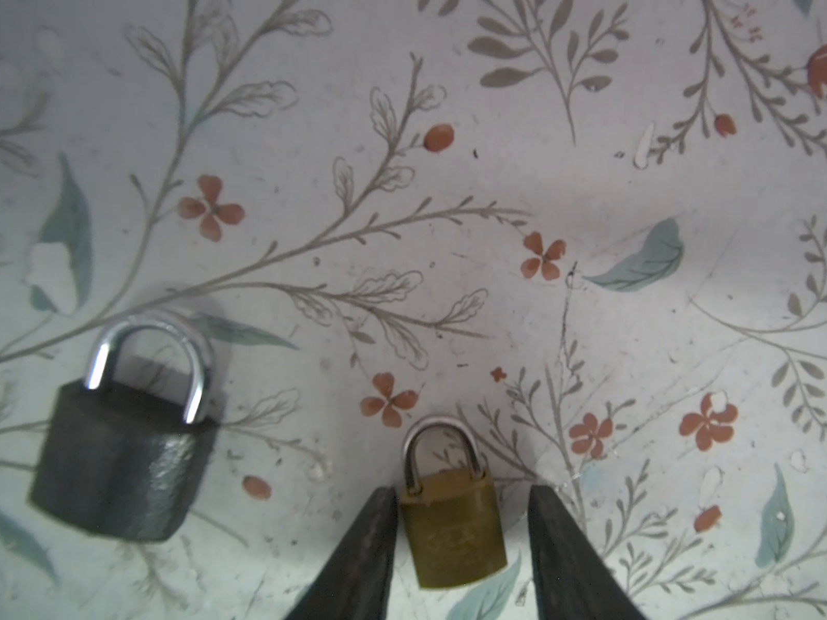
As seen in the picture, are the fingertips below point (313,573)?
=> No
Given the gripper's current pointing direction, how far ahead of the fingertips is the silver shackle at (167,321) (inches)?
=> 0.6 in
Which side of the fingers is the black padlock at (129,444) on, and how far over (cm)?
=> Left: 7.6 cm
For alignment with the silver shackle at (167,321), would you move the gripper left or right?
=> Left
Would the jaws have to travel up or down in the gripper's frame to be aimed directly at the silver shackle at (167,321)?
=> Up
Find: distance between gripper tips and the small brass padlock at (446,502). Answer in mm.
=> 7 mm
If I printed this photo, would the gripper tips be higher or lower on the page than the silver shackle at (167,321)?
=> Lower
